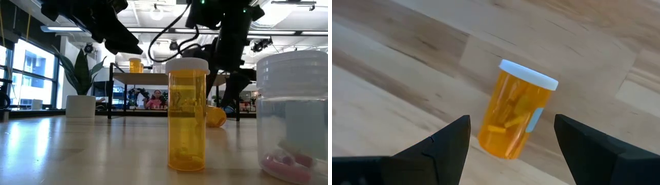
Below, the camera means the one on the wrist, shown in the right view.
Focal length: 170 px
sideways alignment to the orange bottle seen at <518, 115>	3 mm to the right
